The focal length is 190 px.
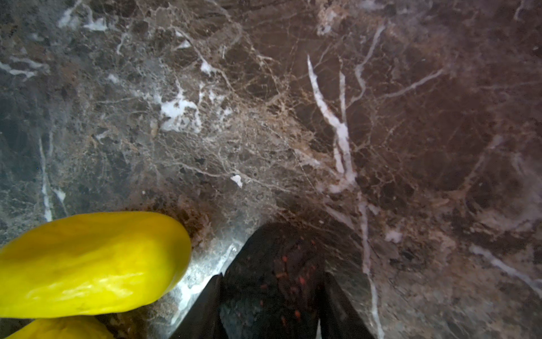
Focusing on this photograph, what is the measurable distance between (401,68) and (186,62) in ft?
0.452

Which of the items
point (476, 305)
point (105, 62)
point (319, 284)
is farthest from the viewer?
point (105, 62)

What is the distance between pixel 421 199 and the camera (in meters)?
0.110

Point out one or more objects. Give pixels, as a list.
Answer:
- black oval fruit (276, 243)

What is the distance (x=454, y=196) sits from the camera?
107mm

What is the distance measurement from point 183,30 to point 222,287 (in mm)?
152

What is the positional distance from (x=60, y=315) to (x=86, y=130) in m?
0.114

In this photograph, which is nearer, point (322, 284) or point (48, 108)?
point (322, 284)

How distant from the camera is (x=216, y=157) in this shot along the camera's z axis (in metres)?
0.128

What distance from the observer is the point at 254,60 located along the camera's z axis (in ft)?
0.409

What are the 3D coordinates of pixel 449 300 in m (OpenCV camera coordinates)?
(0.103, 0.067, 0.107)

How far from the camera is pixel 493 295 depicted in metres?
0.104

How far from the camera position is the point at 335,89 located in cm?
11.7

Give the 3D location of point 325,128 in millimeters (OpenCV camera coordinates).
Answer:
(36, -25, 118)

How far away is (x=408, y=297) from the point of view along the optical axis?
11.0 centimetres

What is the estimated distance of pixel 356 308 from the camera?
114 millimetres

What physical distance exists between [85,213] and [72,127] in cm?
6.2

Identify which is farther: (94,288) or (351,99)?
(351,99)
